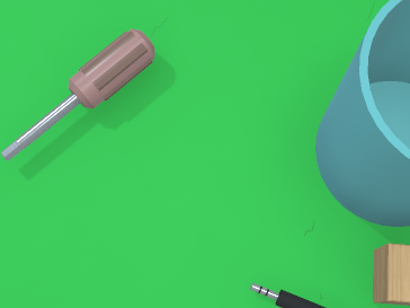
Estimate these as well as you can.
how far away is the block near (409, 275) from the camera in this shot
23.8 centimetres
how far away is the screwdriver near (95, 83) from the camera in this shot
27.6 centimetres
how far away is the spot at pixel (61, 306) from the camera in this shot
26.3 centimetres
